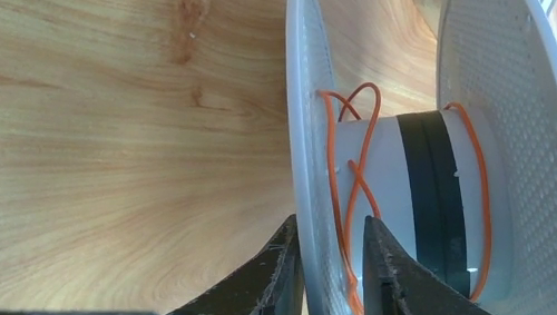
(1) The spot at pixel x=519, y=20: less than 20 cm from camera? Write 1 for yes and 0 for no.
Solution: 1
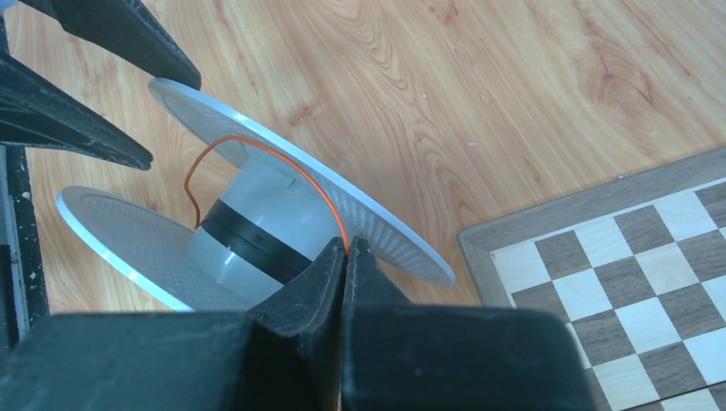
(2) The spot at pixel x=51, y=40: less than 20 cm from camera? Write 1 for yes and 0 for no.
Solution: 0
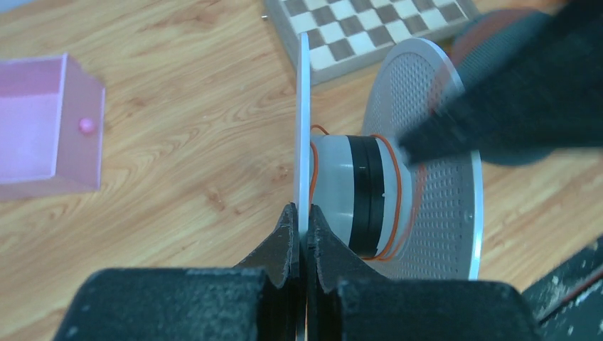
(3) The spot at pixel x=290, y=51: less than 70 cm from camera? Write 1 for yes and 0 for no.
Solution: 1
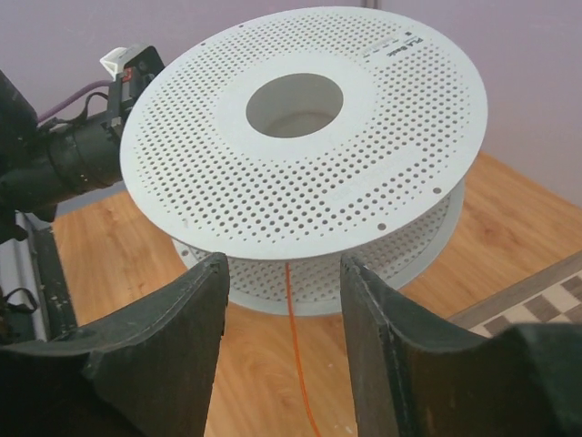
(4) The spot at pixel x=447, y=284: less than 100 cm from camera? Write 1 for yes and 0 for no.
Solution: 1
